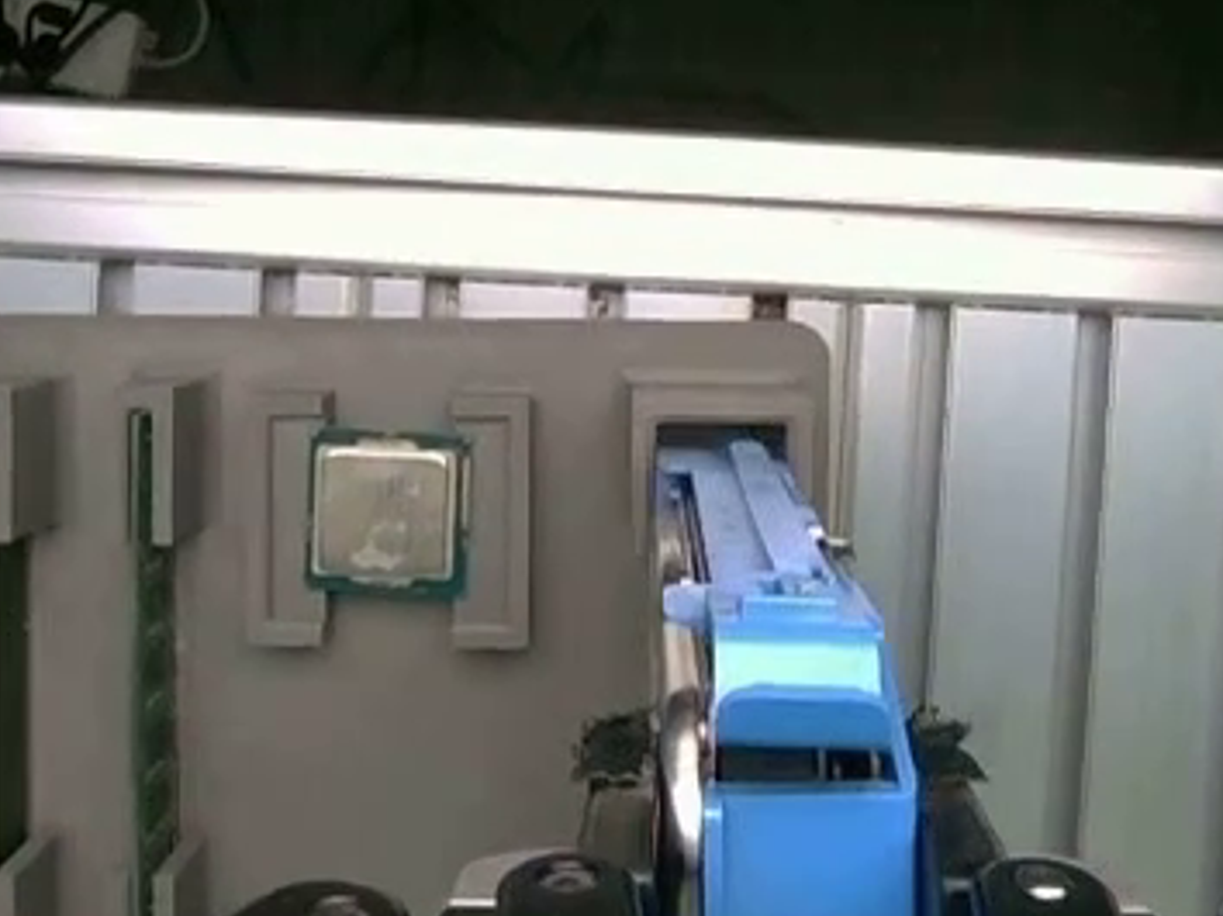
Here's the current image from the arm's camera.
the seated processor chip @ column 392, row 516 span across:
3.5 centimeters
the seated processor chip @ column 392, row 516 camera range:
30.9 centimeters
